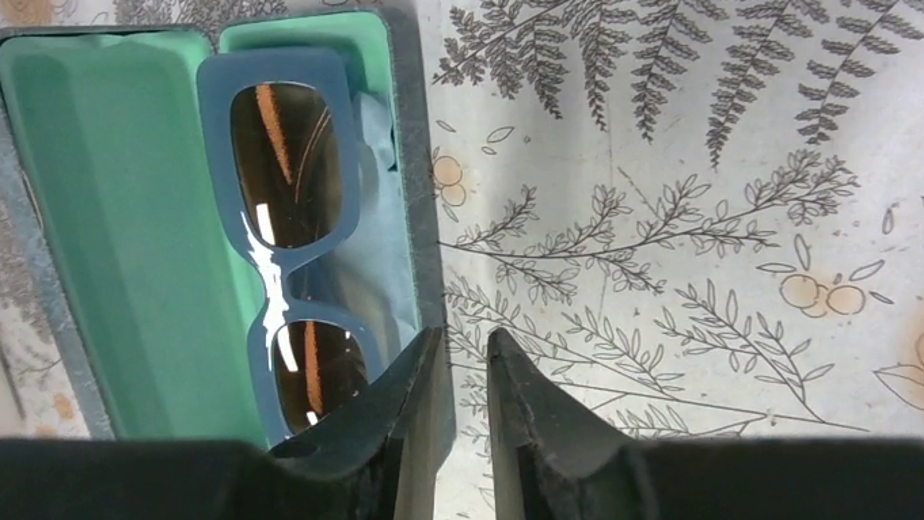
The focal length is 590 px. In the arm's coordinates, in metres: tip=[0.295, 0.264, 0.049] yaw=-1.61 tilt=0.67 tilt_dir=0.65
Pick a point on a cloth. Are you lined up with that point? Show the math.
Cloth: pixel (730, 105)
Spot straight below the gripper: (528, 278)
Error right in the image ≈ 0.052 m
Error up in the image ≈ 0.055 m
Image right, in the arm's axes = (cos(yaw), sin(yaw)) = (cos(-1.61), sin(-1.61)) = (-0.039, -0.999)
Image up, in the arm's axes = (-sin(yaw), cos(yaw)) = (0.999, -0.039)
Move = error right × image right + error up × image up = 0.052 × (-0.039, -0.999) + 0.055 × (0.999, -0.039) = (0.053, -0.054) m
Target = tip + move = (0.295, 0.264) + (0.053, -0.054) = (0.348, 0.210) m
Distance to move = √(0.053² + (-0.054)²) = 0.076 m
Lined up (within 0.02 m)? 0.076 ≥ 0.02, so no
